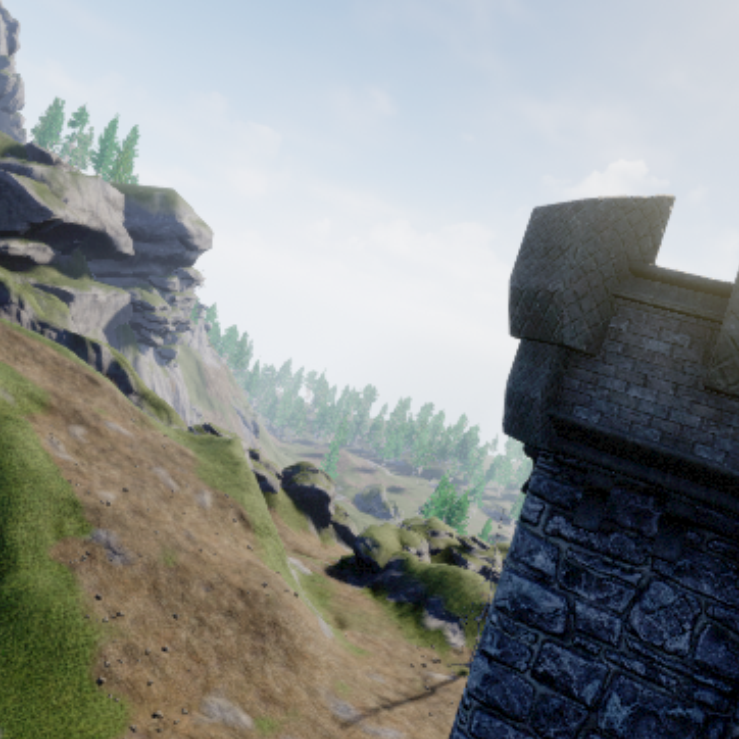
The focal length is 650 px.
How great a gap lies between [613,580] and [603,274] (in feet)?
12.7

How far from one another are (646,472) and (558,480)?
121cm

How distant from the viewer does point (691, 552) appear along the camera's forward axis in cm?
770

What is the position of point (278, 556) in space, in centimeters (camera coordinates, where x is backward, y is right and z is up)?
(-3909, -506, -1095)

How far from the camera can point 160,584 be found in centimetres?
2971

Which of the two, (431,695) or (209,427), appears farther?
(209,427)

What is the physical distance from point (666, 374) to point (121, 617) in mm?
25418

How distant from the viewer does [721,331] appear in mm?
6914

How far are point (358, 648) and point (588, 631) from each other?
28.7 m

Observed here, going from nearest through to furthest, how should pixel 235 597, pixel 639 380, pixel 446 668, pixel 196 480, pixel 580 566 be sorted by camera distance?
1. pixel 639 380
2. pixel 580 566
3. pixel 235 597
4. pixel 446 668
5. pixel 196 480

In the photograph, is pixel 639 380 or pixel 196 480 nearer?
pixel 639 380

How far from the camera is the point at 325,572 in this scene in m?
47.3

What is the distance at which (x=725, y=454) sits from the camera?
7217 millimetres

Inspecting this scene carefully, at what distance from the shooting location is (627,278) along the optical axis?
792cm

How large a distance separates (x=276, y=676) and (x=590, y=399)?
79.1 feet

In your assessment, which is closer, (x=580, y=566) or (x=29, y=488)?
(x=580, y=566)

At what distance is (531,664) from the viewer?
27.6 ft

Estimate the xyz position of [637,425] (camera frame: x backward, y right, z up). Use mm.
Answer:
(-7671, 3304, -691)

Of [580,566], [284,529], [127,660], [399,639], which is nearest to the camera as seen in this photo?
[580,566]

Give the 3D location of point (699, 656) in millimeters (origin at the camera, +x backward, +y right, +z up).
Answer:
(-7562, 4021, -3484)

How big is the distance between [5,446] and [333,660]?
1879 centimetres

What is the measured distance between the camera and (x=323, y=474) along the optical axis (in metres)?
68.5

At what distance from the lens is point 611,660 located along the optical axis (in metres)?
8.00
